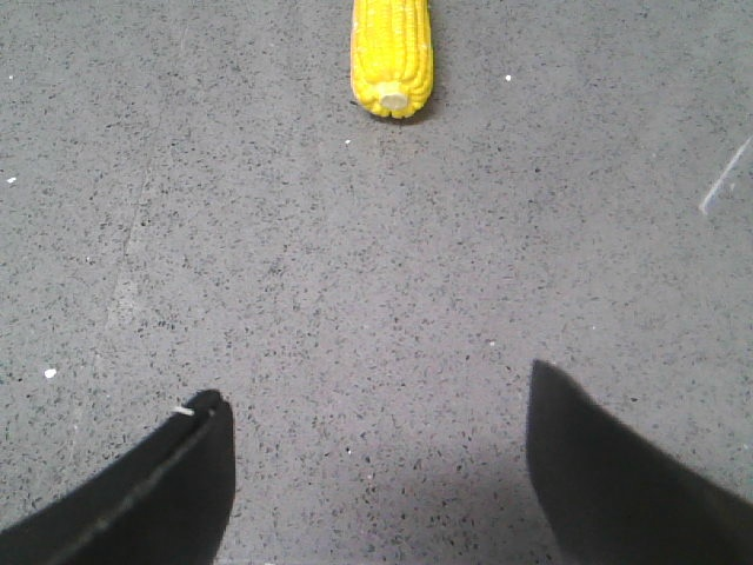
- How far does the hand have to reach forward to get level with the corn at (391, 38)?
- 278mm
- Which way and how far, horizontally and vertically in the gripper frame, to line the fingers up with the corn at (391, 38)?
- right: 6mm, then up: 78mm
